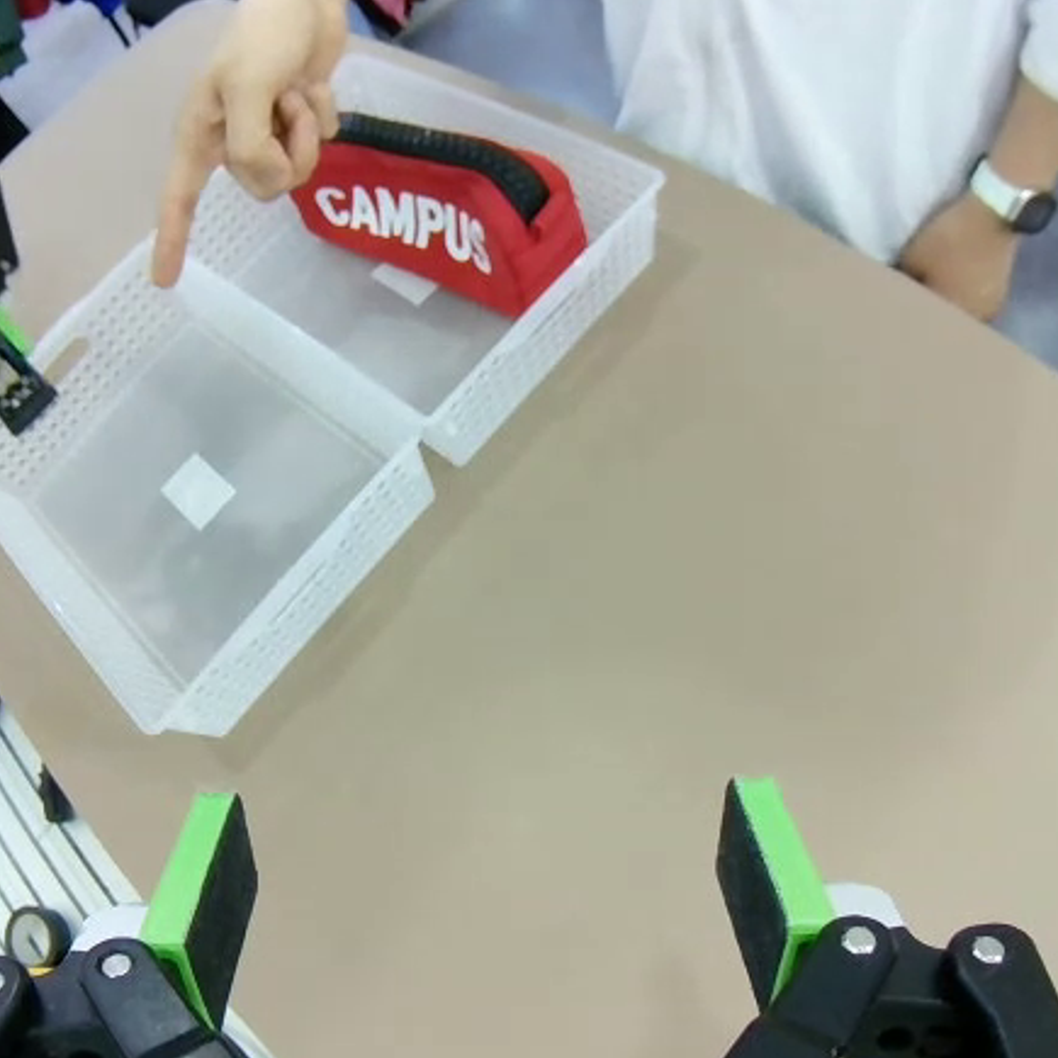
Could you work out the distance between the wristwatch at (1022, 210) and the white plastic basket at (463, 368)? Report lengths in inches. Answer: 16.4 inches
